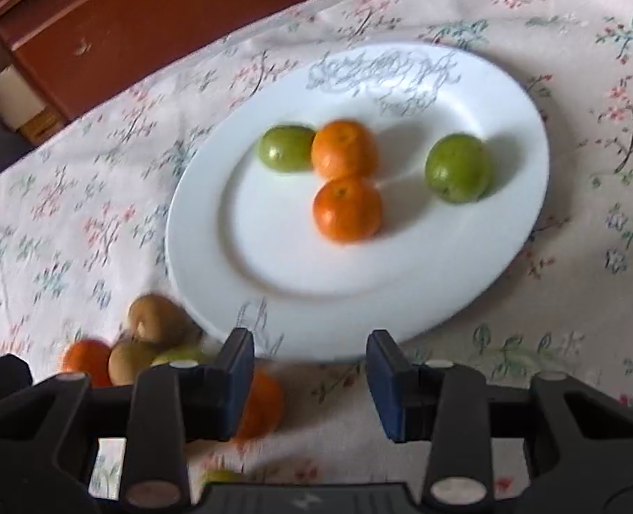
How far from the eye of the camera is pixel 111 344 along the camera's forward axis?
270 millimetres

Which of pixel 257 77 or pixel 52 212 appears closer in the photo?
pixel 257 77

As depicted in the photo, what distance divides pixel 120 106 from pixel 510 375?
1.227ft

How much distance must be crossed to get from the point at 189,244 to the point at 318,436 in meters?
0.126

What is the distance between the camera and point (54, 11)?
0.338 metres

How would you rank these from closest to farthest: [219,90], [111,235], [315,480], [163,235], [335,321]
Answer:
[315,480], [335,321], [163,235], [111,235], [219,90]

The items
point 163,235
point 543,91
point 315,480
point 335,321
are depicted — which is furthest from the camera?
point 163,235

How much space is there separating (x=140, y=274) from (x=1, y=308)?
143 mm

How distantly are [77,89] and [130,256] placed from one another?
199mm

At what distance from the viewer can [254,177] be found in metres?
0.291

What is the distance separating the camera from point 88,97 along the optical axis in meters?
0.410

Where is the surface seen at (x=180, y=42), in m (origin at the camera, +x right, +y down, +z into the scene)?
(-0.110, -0.172, 0.384)

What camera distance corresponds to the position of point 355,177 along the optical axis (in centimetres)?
23.1

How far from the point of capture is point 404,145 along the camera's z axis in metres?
0.263

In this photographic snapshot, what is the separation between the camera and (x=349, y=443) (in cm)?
19.1

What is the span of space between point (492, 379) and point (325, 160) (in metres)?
0.128

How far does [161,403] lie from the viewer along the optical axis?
8.1cm

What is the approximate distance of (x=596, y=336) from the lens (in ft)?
0.572

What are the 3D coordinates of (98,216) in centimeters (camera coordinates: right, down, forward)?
(-15.4, -2.7, 34.5)

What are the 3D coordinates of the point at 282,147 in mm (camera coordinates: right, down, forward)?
(-18, -58, 270)

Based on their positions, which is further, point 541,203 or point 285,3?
point 285,3

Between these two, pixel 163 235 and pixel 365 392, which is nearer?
pixel 365 392

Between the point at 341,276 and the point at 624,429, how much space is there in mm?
168
